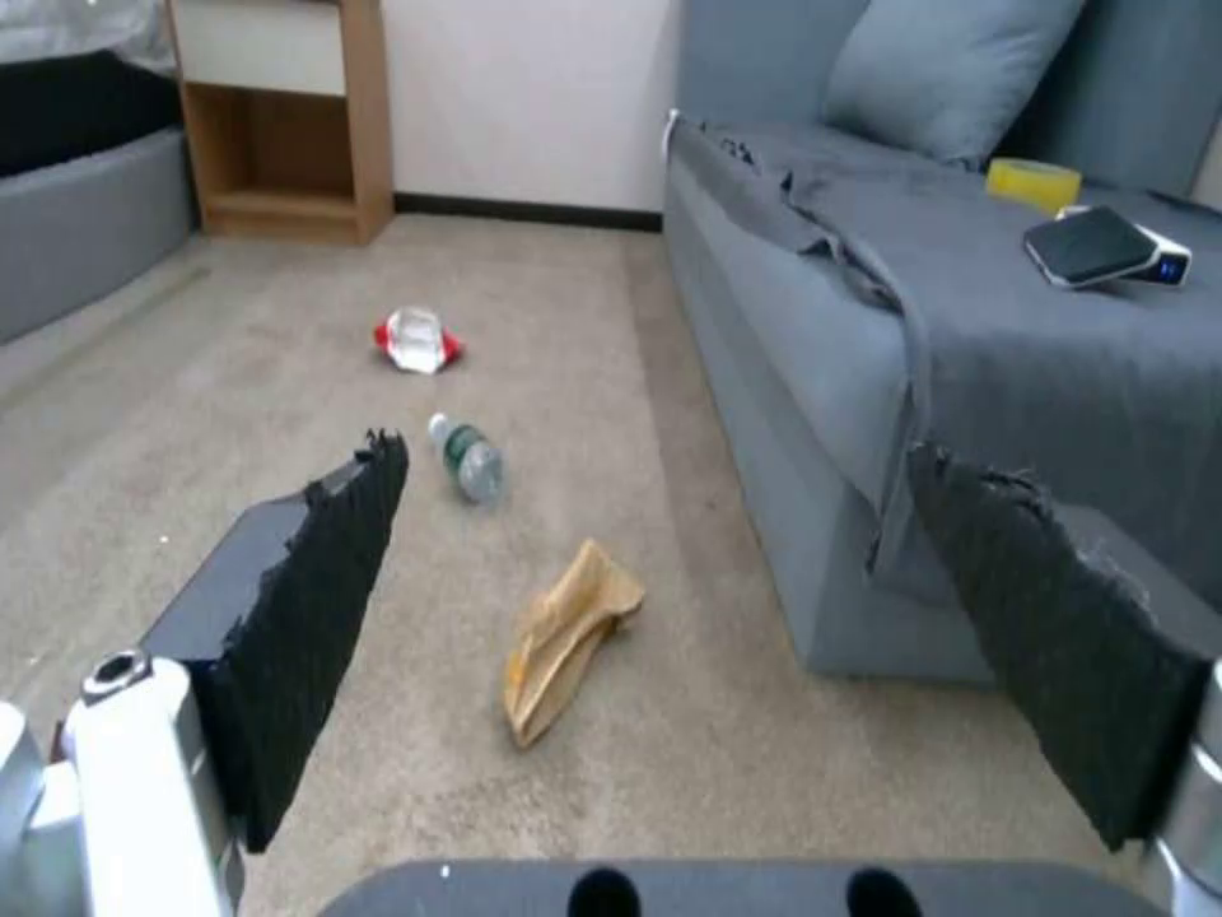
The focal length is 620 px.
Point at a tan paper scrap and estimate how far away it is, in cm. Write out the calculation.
Location: (564, 637)
Endpoints: (505, 714), (618, 563)
Span in the image = sqrt((618 - 505)^2 + (714 - 563)^2) = 189 px
Actual span ≈ 17.9 cm
Distance = focal length * actual span / span in the image = 620 * 17.9 / 189 = 58.7 cm
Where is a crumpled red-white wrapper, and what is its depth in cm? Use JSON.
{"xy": [415, 340], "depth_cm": 110.6}
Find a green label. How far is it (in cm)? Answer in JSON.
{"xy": [469, 457], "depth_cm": 80.2}
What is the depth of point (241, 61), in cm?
143.9
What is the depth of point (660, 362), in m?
1.238
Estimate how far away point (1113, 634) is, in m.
0.080
